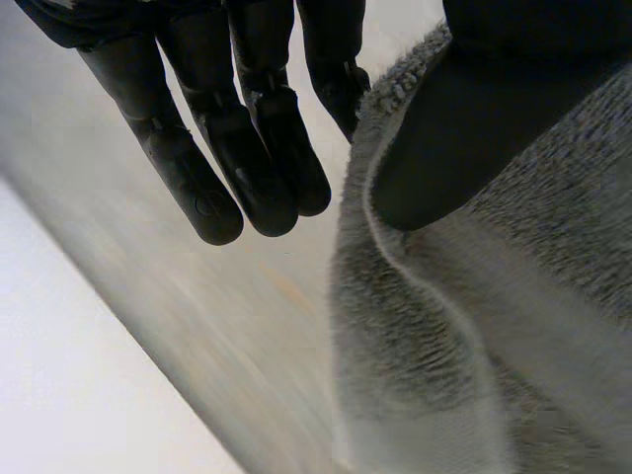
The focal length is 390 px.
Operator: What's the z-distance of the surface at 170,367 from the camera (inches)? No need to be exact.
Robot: 24 in
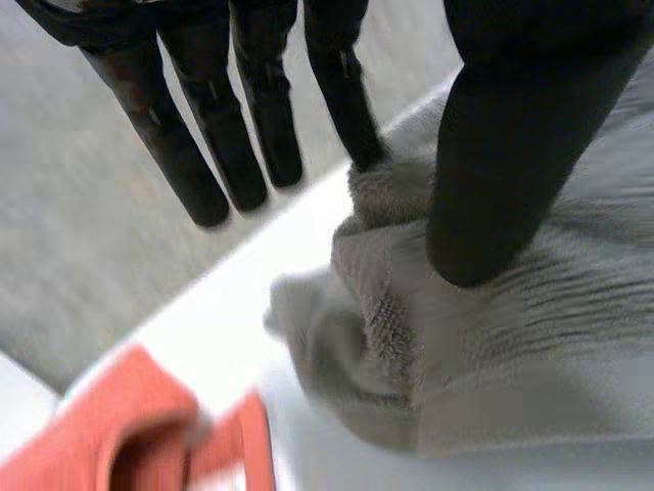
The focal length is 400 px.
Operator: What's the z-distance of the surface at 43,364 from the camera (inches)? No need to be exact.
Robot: 20 in
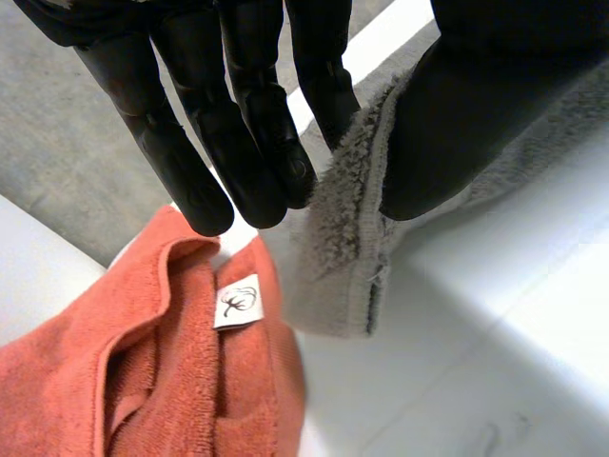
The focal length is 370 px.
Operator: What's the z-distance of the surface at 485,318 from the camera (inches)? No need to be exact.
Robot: 6 in
